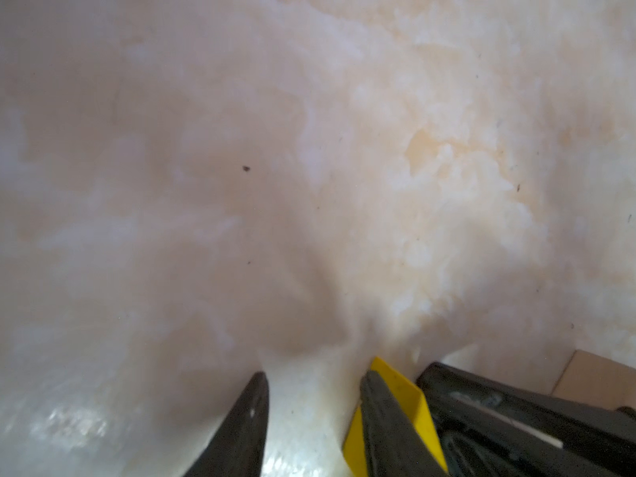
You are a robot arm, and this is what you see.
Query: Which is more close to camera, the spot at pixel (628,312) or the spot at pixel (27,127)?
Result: spot at pixel (27,127)
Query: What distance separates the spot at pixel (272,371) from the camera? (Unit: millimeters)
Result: 100
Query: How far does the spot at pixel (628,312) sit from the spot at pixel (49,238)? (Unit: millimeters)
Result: 342
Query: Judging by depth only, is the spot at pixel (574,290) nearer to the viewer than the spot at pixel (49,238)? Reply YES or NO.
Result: NO
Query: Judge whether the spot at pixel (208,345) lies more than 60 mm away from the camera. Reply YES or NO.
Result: YES
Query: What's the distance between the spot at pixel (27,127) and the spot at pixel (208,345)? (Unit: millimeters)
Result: 76
